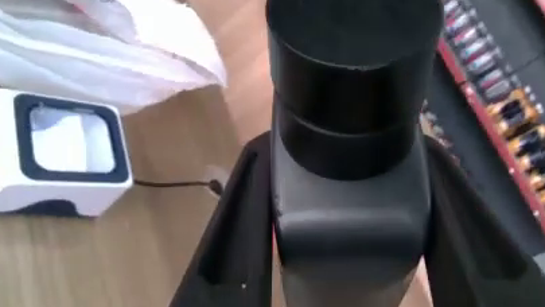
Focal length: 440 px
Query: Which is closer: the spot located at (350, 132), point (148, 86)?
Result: spot located at (350, 132)
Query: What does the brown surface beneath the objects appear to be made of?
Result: Wood or wood laminate
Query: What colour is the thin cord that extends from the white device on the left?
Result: Black
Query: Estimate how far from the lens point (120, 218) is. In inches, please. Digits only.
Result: 18.0
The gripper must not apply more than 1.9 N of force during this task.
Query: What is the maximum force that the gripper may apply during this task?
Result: The gripper may apply a maximum force of 1.9 N.
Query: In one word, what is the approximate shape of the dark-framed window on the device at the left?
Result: Square
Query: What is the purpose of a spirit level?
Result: A spirit level is used to check whether a surface is horizontal or vertical.
